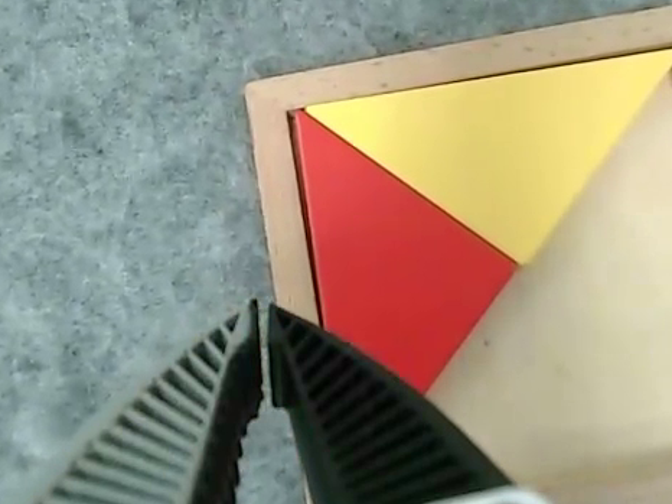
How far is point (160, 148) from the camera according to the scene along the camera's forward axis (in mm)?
178

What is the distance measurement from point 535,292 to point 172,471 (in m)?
0.110

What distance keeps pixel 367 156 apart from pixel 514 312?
5.5cm

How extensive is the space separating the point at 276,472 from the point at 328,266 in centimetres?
5.4

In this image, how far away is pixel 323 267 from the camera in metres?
0.162

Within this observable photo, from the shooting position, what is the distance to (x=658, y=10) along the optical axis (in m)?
0.168

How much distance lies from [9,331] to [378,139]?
0.110 meters

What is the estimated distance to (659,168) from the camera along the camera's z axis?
170 millimetres

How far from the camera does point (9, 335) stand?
0.173m

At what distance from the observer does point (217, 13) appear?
0.182m

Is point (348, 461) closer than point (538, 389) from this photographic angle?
Yes

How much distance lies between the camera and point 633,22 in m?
0.167

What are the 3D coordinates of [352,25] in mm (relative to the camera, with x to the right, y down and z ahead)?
(5, -63, 180)

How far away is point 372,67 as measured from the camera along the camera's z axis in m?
0.169

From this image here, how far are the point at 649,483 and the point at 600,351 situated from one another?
0.031 meters

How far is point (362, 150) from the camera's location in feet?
0.542

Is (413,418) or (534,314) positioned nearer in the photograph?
(413,418)

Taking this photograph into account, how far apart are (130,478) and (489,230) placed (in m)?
0.106

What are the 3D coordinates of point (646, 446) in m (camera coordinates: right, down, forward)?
(0.076, 0.048, 0.162)

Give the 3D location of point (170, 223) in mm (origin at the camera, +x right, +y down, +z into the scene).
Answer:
(-44, -8, 175)

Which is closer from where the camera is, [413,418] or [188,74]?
[413,418]
